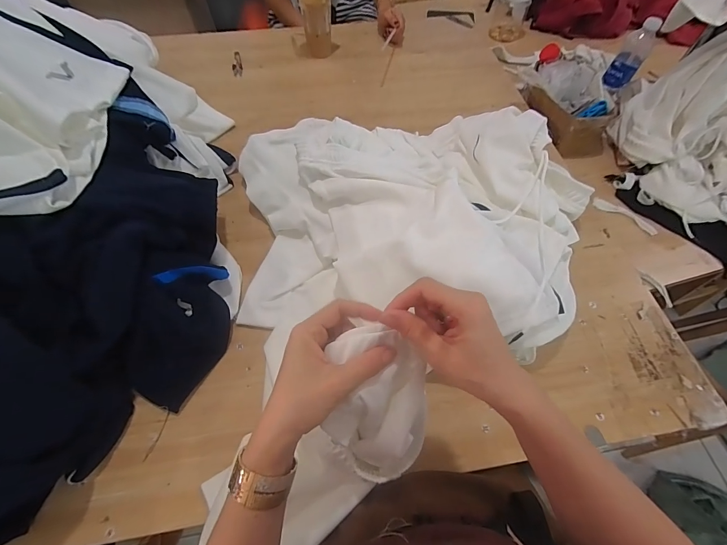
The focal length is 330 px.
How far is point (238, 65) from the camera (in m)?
0.890
